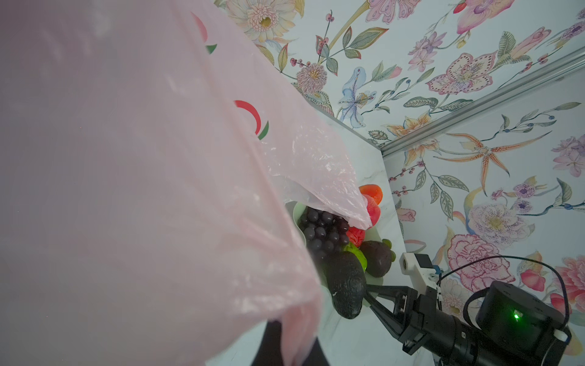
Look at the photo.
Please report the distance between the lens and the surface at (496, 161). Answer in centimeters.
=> 60.0cm
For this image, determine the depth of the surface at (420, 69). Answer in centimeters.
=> 55.8cm
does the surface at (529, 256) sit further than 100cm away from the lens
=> No
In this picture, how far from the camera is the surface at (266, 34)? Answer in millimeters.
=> 454mm
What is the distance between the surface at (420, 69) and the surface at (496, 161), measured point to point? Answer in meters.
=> 0.344m
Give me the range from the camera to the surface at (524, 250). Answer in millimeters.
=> 523mm
